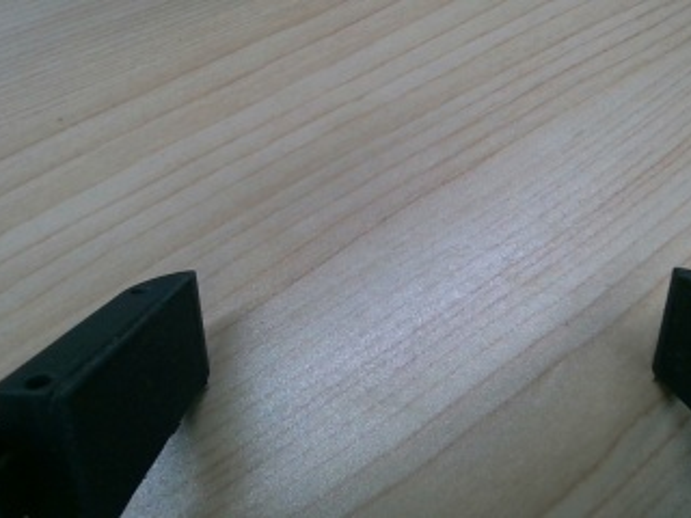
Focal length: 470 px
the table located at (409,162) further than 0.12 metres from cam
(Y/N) Y.
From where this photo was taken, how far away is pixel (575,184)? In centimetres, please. 14.7 centimetres.
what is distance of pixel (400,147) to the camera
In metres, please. 0.158 metres.
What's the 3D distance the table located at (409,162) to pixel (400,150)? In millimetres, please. 6 millimetres.
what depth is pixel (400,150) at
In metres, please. 0.158 metres.
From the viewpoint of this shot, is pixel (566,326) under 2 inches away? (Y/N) N.
